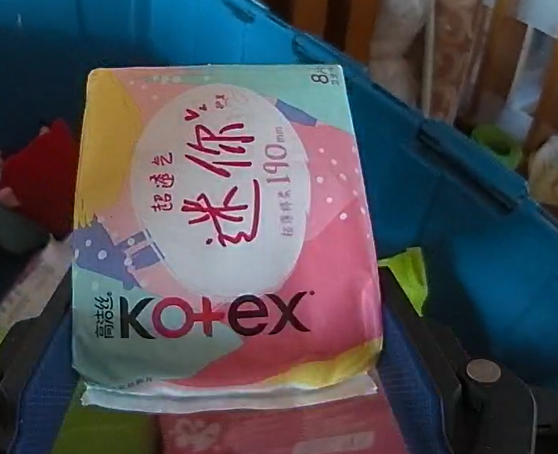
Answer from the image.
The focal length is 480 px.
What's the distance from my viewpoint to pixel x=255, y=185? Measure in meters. Around 0.107 m
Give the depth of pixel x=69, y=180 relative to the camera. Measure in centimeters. Around 41.6 cm
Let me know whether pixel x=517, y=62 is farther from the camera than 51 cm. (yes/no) Yes
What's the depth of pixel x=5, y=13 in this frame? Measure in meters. Around 0.418 m
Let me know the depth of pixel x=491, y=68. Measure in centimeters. Around 119.3 cm
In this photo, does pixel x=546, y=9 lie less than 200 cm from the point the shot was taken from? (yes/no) Yes
